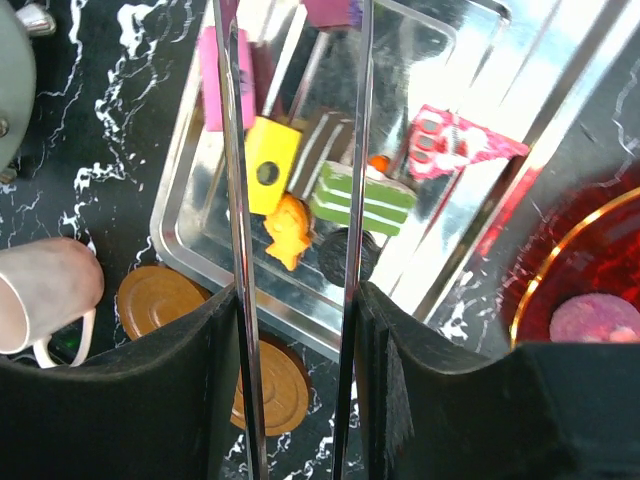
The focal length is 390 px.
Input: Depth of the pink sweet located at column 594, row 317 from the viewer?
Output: 25.3 centimetres.
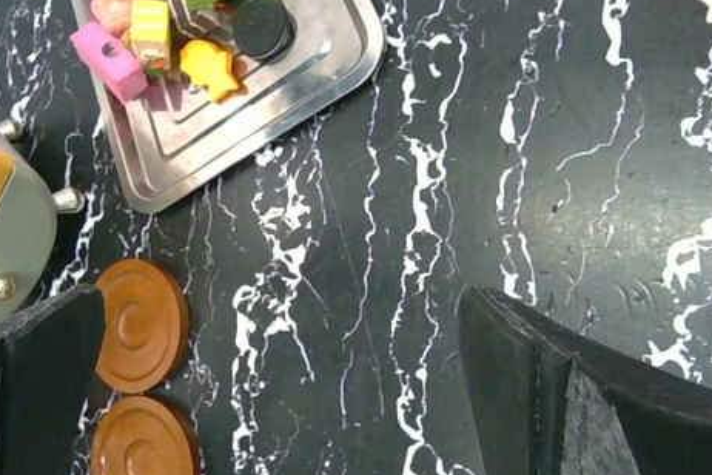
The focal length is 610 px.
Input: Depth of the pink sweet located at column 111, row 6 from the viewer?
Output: 49.8 centimetres.
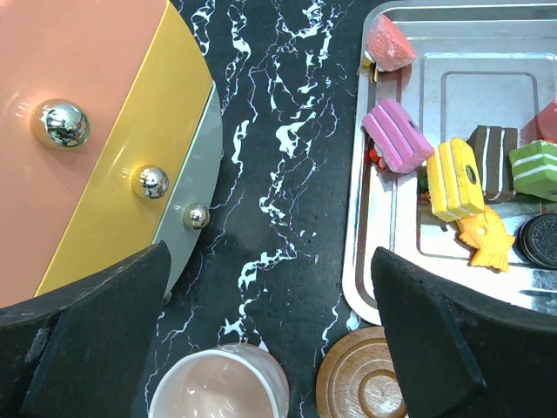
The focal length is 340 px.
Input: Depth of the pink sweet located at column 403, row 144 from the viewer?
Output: 30.0 centimetres.
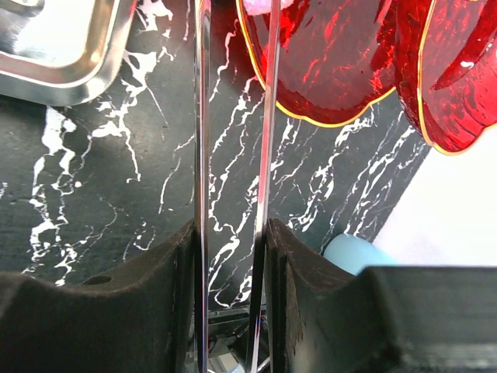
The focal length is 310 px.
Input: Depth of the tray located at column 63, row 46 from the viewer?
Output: 17.4 centimetres.
